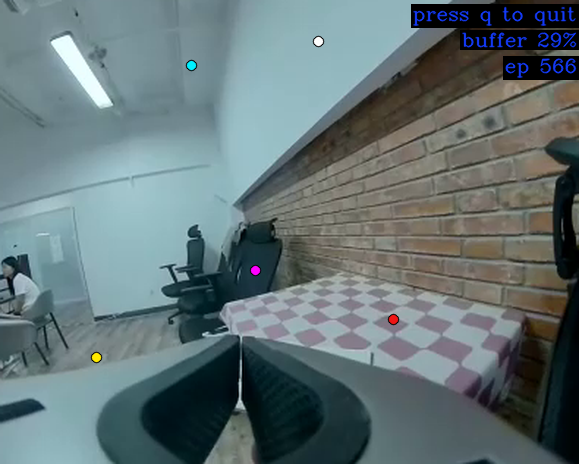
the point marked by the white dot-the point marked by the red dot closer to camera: The point marked by the red dot.
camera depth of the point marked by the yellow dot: 5.0 feet.
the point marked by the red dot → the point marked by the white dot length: 3.1 feet.
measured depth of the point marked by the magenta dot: 5.0 feet.
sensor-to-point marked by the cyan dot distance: 7.0 feet.
